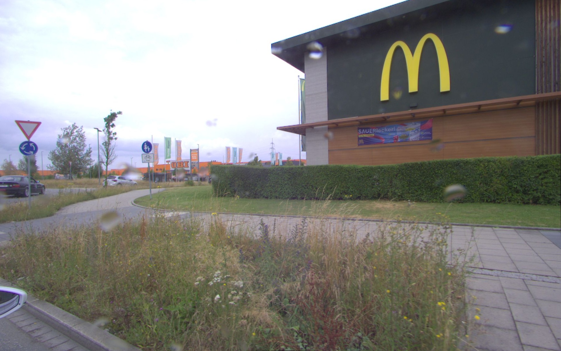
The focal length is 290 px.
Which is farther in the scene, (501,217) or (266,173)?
(266,173)

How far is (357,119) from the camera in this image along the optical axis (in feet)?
52.8

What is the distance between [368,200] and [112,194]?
56.5ft

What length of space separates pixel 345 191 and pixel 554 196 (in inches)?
240

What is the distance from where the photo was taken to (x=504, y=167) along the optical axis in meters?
8.56

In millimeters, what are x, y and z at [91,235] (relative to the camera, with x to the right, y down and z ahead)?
(-3638, 1014, 5499)

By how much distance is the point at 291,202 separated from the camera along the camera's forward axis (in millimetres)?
11831

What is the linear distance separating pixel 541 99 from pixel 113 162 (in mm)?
26289

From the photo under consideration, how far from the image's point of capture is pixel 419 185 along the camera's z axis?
9900 millimetres

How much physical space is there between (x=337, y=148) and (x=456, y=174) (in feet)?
29.5

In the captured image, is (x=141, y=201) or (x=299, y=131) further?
(x=299, y=131)

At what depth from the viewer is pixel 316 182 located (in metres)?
11.9

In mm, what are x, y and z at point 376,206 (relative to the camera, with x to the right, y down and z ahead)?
(3156, 806, 9439)

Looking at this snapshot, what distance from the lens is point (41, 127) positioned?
477 inches

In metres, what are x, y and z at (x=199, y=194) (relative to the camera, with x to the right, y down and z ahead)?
(-5.15, 0.80, 18.11)

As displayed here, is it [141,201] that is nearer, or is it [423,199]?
[423,199]

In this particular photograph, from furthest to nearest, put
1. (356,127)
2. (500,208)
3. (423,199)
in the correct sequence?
(356,127) → (423,199) → (500,208)

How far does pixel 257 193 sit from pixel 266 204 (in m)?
2.66

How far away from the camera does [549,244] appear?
460 cm

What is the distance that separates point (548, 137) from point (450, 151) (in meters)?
3.72

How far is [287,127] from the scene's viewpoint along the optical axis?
18.5m

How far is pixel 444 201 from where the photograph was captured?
9.49 m

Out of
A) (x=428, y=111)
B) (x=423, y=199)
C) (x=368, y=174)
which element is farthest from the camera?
(x=428, y=111)
